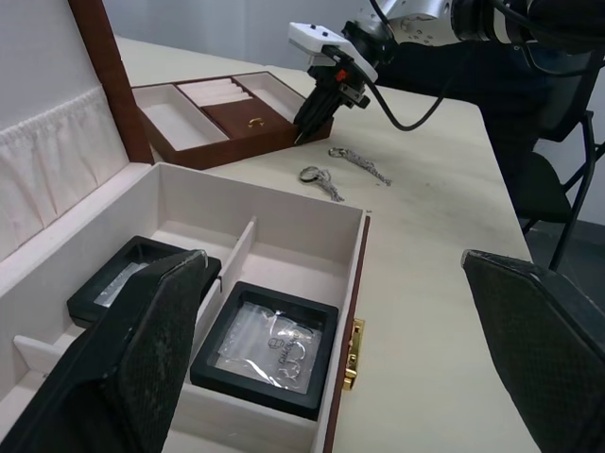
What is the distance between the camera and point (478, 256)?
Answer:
about 9.0 centimeters
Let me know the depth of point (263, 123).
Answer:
about 42.9 centimeters
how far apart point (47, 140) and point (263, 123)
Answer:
about 24.5 centimeters
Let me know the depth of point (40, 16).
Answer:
about 21.1 centimeters
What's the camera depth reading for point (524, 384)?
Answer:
about 7.4 centimeters
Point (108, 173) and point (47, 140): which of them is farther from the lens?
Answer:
point (108, 173)
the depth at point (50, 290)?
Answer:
about 20.1 centimeters
